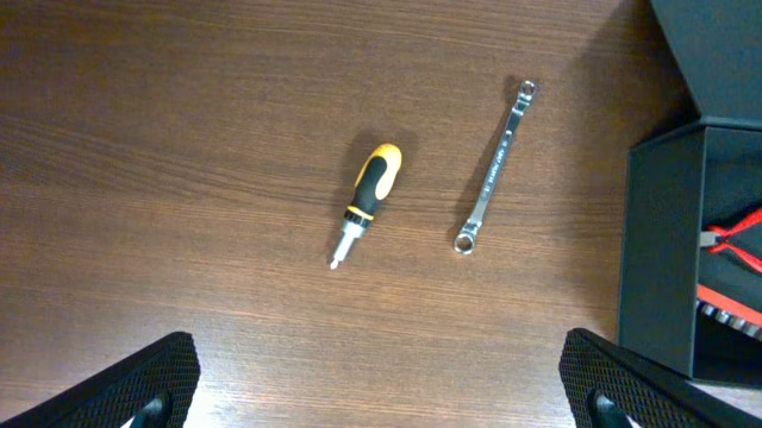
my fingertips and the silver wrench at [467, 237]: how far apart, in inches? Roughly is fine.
11 inches from the fingertips.
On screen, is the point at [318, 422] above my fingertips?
No.
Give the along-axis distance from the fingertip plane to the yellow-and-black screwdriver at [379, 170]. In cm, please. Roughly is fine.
24 centimeters ahead.
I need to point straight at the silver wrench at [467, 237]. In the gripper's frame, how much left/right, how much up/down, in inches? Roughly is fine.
Shift 3 inches to the right and 4 inches down.
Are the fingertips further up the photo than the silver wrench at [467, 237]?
No.
